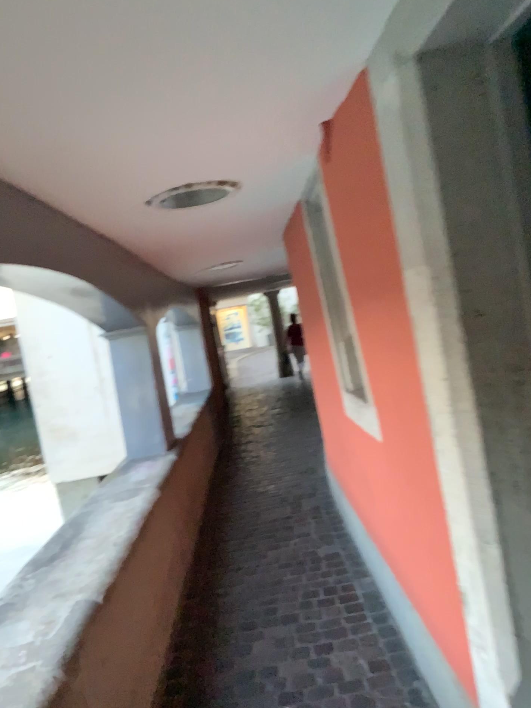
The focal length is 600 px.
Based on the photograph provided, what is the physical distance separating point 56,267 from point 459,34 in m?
1.68

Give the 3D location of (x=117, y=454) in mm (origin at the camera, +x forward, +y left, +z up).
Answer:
(4102, 1002, -680)

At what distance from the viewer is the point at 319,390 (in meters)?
3.51

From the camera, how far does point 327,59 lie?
142 centimetres

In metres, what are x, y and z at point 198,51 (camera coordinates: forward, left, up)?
(1.23, 0.14, 0.62)

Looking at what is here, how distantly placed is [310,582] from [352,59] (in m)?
2.47

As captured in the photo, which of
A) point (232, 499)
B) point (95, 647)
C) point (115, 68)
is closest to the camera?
point (115, 68)

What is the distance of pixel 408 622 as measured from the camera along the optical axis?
218 centimetres

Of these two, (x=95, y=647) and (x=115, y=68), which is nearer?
(x=115, y=68)

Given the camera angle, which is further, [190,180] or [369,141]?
[190,180]

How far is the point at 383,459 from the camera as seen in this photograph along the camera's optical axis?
226cm

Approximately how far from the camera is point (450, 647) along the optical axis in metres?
1.84

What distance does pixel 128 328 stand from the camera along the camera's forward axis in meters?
4.01

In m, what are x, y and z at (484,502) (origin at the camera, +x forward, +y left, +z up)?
(1.41, -0.51, -0.34)

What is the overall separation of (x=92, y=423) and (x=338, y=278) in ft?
6.68

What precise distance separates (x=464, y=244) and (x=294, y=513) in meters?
3.12

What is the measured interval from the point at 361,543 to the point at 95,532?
4.16 feet

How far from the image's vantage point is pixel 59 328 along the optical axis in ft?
11.6

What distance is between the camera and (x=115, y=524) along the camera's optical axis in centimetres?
265

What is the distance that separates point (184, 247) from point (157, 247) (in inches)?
8.8

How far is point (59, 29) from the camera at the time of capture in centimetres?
104

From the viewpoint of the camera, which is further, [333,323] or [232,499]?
[232,499]

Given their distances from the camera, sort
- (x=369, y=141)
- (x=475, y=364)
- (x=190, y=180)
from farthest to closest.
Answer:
1. (x=190, y=180)
2. (x=369, y=141)
3. (x=475, y=364)
